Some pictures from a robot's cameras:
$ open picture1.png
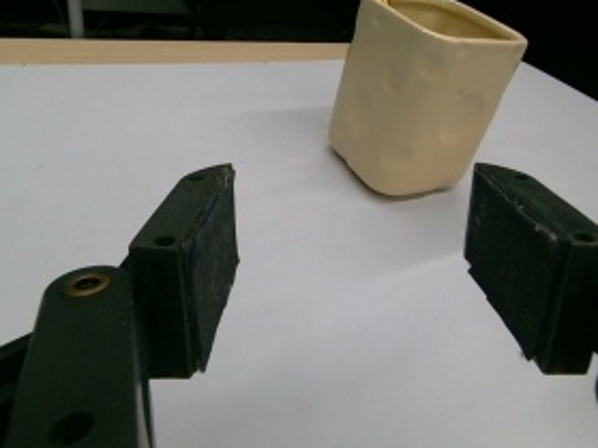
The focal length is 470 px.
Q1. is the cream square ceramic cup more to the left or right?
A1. right

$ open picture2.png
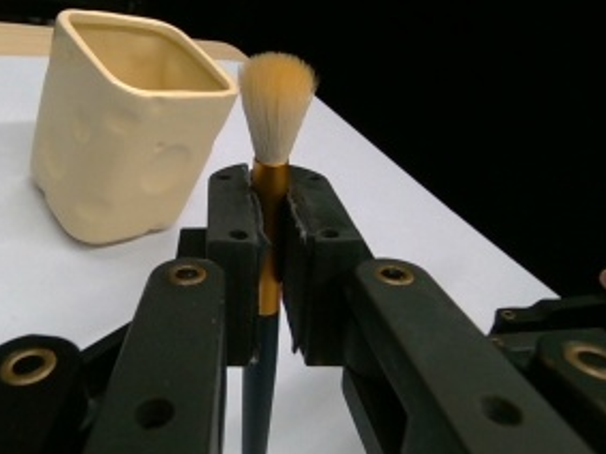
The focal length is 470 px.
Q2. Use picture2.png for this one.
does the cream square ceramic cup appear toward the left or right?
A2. left

